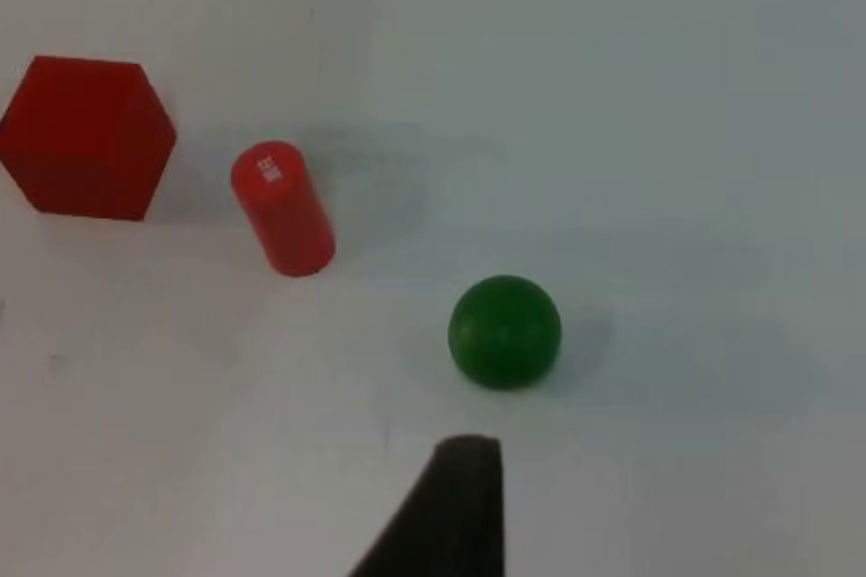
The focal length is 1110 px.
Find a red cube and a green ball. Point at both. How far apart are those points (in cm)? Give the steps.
Red cube: at (80, 135), depth ≈ 45.3 cm
Green ball: at (504, 330), depth ≈ 41.0 cm
Gap across the image ≈ 18.9 cm
Depth gap = 45.3 − 41.0 = 4.3 cm
Straight-line distance = √(gap across the image² + depth gap²) = √(18.9² + 4.3²) = 19.4 cm
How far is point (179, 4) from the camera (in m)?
0.564
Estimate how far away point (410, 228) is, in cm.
48.1
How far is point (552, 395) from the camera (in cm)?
43.3
